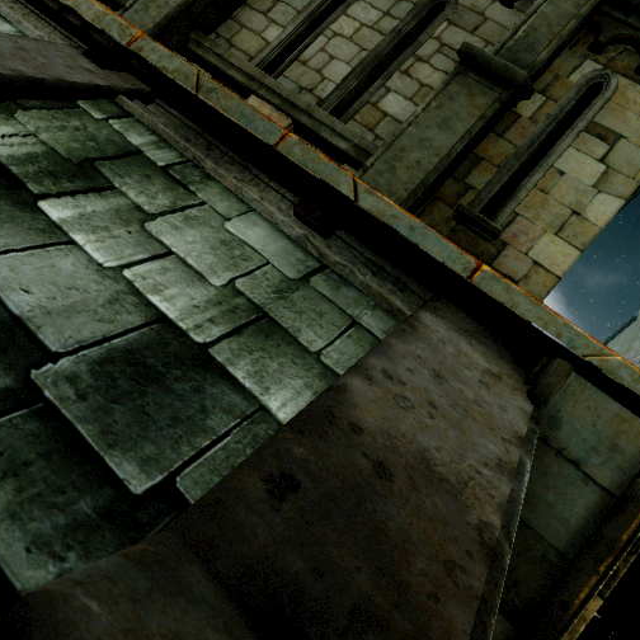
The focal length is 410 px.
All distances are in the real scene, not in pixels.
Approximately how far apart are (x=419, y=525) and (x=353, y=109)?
4.65 metres

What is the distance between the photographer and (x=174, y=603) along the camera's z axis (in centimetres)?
61

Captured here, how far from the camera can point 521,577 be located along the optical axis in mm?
1621

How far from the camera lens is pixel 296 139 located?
7.76 ft

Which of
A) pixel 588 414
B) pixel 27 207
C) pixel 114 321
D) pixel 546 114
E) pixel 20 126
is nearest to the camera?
pixel 114 321

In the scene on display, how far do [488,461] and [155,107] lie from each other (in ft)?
9.35

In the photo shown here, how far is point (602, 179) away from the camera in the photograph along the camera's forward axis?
4331 millimetres

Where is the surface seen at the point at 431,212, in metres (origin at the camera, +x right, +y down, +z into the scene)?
(1.12, -1.08, 4.33)

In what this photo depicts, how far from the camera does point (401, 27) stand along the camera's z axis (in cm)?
505

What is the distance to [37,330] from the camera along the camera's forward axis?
1.18 m

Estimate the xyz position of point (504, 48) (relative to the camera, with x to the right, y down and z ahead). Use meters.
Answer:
(1.88, -2.78, 4.54)

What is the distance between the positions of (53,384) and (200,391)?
413 mm

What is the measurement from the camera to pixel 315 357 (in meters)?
1.63

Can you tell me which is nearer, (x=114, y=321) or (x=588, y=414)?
(x=114, y=321)

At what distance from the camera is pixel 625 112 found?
4554mm

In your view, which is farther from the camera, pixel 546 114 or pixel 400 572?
pixel 546 114

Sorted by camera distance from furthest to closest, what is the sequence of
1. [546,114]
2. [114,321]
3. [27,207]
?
[546,114] > [27,207] > [114,321]

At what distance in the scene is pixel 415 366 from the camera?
163 cm

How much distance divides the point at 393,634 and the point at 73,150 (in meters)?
2.36

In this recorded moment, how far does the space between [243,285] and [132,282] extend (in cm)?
45

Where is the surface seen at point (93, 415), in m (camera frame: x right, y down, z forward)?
(-0.62, 0.26, 1.06)

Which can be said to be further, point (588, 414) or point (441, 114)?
point (441, 114)

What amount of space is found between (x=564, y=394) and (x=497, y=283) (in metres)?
0.58
